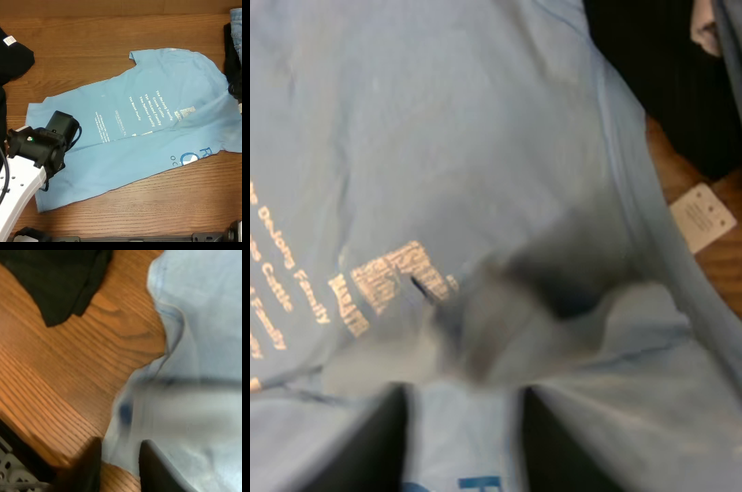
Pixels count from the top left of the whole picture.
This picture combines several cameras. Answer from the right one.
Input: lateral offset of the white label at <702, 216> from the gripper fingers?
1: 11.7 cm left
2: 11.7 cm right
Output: 2
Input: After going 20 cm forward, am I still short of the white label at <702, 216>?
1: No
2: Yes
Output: 1
